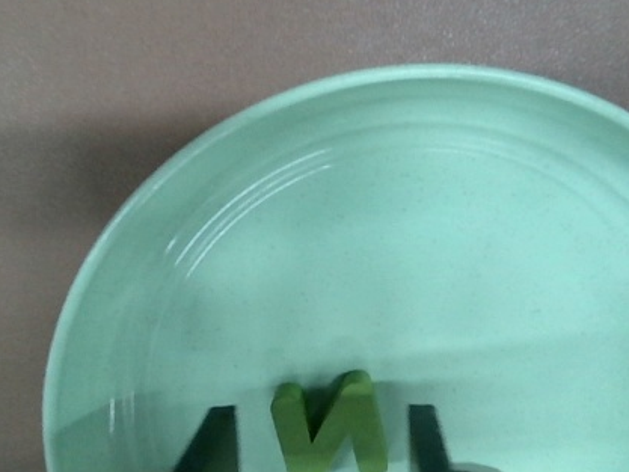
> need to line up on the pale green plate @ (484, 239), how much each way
right: 4.6 cm, up: 5.5 cm
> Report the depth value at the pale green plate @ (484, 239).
approximately 16.2 cm
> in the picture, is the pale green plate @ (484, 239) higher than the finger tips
yes
